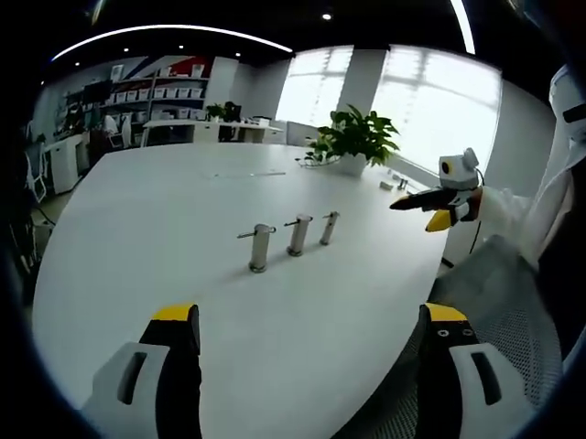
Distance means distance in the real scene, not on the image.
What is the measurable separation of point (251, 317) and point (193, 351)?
13.3 centimetres

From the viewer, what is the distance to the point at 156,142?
2.760 meters

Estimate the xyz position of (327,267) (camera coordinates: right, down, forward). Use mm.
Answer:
(33, 69, 297)

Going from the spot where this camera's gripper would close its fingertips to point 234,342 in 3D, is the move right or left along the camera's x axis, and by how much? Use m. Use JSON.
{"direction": "left", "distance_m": 0.074}

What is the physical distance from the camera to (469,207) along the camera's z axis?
0.825 feet

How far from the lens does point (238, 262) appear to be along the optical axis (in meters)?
0.258

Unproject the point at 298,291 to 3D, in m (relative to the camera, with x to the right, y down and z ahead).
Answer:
(-0.009, 0.088, 0.242)

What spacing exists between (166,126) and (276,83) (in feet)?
8.940

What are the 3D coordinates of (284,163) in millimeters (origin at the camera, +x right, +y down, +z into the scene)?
(-97, -270, 834)

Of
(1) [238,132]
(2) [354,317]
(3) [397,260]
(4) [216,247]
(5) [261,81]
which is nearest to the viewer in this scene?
(2) [354,317]

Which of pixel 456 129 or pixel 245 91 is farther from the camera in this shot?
pixel 245 91

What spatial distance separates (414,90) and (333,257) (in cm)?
280.7

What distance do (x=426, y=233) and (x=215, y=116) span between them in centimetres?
339.7

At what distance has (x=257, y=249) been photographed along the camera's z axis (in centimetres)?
23.5

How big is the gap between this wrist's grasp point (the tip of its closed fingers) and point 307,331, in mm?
98

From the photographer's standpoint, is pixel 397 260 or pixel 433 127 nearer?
pixel 397 260

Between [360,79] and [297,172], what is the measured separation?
273.6cm

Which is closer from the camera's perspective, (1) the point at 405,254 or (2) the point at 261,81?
(1) the point at 405,254

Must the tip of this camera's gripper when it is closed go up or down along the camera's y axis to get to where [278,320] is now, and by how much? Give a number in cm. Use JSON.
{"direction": "down", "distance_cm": 5.0}

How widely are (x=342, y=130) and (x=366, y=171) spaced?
0.441 m

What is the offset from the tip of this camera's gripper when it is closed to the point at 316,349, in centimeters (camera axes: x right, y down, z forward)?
(0.7, 7.4, 5.7)

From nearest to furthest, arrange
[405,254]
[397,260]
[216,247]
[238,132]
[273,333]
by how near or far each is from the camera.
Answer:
[273,333], [216,247], [397,260], [405,254], [238,132]

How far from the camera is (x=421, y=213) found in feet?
2.424

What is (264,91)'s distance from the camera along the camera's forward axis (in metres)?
4.110

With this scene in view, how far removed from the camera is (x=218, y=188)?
44.4cm

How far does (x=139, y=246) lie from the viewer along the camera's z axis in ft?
0.698

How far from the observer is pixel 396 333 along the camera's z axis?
0.678ft
